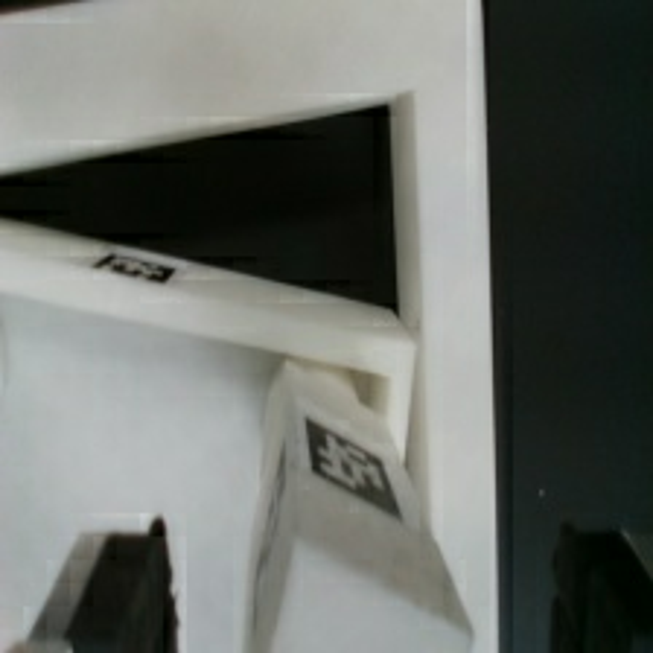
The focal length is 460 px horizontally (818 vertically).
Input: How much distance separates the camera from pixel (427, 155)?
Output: 12.7 centimeters
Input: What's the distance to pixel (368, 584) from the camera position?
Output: 7.1 centimeters
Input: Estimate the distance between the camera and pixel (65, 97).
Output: 11.7 centimeters
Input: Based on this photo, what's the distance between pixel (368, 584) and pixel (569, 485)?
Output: 13.5 centimeters
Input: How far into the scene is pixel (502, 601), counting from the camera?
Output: 17.6 centimeters
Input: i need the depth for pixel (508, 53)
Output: 15.6 centimeters
